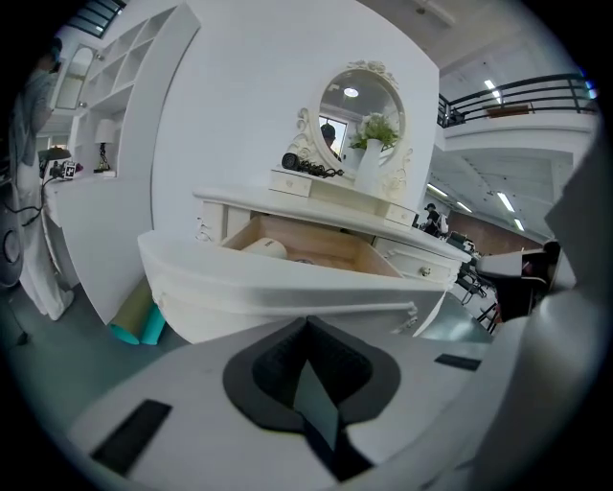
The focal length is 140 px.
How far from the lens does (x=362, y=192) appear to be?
1.912 ft

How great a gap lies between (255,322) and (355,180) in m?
0.666

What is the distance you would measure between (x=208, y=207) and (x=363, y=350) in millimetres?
393

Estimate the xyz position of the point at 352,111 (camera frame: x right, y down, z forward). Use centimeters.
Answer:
(24.1, -65.9, 55.7)

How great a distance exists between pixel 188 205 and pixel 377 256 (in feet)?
3.063

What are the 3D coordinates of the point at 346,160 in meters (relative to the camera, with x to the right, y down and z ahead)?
(0.221, -0.441, 0.697)

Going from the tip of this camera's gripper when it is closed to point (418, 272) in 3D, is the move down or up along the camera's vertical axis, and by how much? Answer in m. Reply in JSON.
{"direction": "down", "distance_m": 0.043}

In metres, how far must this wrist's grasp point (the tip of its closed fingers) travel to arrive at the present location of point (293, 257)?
0.263

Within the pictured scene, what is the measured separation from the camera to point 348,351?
6.3 cm

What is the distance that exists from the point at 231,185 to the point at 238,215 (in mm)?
388

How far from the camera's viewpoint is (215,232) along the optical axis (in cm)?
33.5

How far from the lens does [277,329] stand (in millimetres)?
86

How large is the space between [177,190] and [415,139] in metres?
1.362

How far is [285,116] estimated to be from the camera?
1.762 ft

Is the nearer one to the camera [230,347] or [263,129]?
[230,347]

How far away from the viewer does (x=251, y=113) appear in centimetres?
52.3

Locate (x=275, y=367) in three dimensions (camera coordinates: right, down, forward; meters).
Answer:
(-0.017, 0.071, 0.066)

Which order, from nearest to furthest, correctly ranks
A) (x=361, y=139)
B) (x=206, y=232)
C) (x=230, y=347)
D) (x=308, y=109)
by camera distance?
(x=230, y=347), (x=206, y=232), (x=308, y=109), (x=361, y=139)

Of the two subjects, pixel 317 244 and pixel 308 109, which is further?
pixel 308 109

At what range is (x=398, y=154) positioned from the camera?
605 millimetres

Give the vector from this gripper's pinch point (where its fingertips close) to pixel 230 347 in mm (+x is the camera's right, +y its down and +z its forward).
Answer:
(-48, 3, -47)

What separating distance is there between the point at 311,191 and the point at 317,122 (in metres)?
0.332

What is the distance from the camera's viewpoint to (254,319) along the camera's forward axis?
10.1 centimetres

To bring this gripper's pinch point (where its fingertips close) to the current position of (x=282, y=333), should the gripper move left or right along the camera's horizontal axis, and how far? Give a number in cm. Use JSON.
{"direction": "left", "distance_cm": 2.2}

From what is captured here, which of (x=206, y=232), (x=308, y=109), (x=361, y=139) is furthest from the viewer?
(x=361, y=139)

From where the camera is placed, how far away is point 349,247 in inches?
16.51

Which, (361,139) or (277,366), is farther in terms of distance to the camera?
(361,139)
